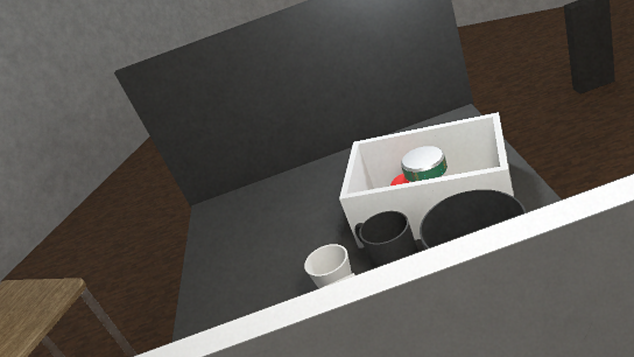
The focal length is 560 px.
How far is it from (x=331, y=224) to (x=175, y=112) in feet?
1.550

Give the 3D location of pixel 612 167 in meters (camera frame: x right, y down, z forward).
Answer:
(1.158, -0.043, 2.131)

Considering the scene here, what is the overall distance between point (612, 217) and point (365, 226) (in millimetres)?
700

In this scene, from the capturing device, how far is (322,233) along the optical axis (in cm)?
115.9

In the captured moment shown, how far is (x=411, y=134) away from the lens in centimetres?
113.2

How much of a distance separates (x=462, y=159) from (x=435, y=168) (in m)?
0.142

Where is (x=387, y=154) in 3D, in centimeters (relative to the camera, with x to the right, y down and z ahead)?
(14.9, -5.0, 116.9)

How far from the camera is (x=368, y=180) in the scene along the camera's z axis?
1196 mm

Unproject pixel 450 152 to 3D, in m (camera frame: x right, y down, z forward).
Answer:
(0.275, -0.054, 1.138)

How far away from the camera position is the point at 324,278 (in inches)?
36.71

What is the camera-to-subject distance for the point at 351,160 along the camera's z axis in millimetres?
1122

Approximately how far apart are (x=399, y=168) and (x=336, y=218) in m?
0.170

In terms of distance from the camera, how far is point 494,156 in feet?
3.690

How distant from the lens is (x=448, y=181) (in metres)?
0.956

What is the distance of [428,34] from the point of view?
1320 millimetres

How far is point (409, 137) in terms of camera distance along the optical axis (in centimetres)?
113.6
